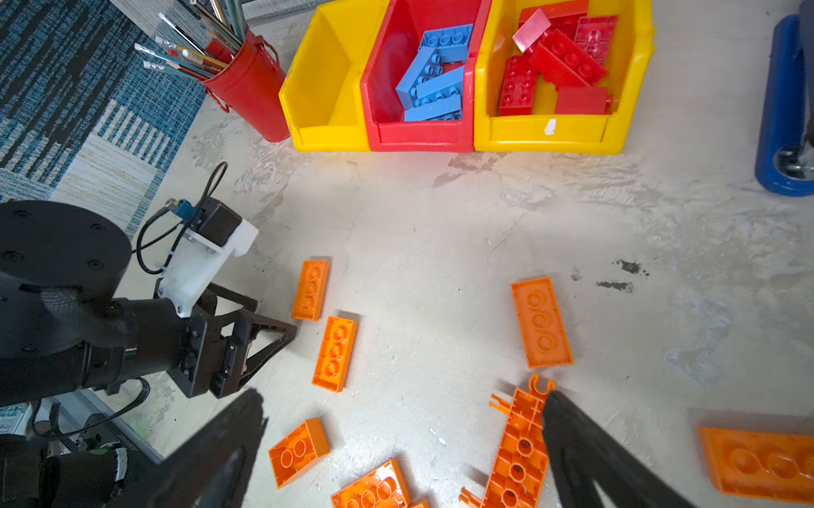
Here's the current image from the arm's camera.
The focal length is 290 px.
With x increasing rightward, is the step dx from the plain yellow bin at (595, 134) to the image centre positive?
No
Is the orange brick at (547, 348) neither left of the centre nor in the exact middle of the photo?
Yes
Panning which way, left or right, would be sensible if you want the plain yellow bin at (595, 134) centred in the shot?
Right
